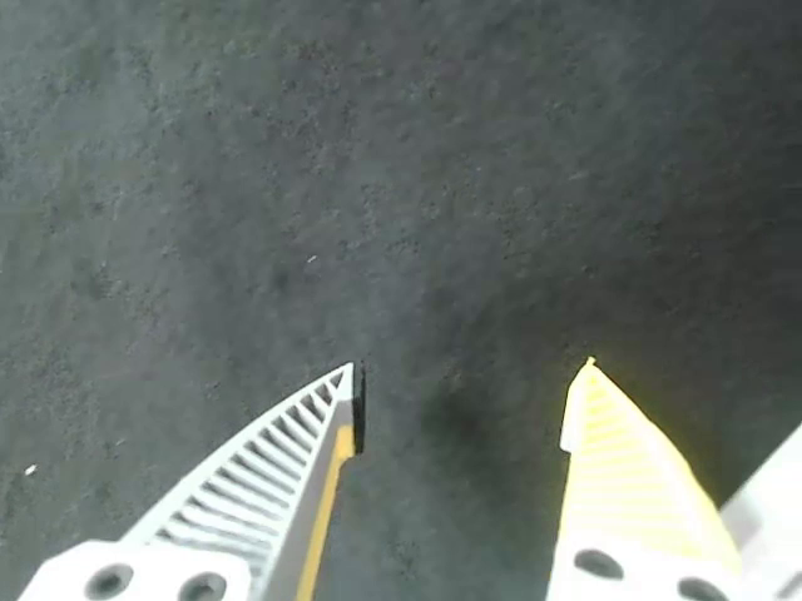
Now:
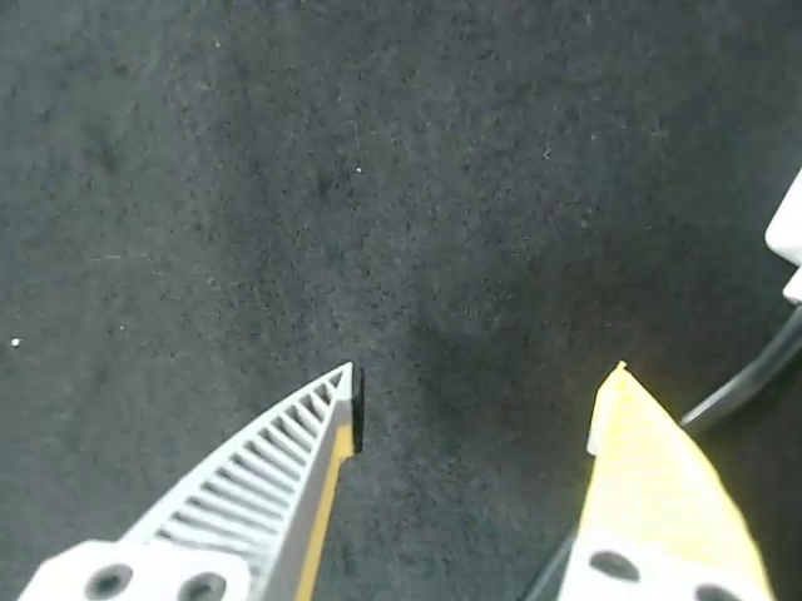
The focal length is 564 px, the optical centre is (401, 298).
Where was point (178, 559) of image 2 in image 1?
on the gripper
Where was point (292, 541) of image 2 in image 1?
on the gripper
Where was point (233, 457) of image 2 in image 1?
on the gripper
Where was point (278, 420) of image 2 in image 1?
on the gripper
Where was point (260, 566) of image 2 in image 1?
on the gripper
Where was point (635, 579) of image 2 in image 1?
on the gripper
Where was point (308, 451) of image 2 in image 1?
on the gripper
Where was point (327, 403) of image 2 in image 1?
on the gripper
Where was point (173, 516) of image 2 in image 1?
on the gripper
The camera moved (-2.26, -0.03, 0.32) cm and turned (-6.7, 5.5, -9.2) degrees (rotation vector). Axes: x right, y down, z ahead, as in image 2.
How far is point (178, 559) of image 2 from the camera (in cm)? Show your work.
Match in image 1: it moves with the camera, so can't triangulate
Depth ~ 7.5 cm
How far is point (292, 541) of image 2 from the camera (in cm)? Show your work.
Match in image 1: it moves with the camera, so can't triangulate
Depth ~ 8.8 cm
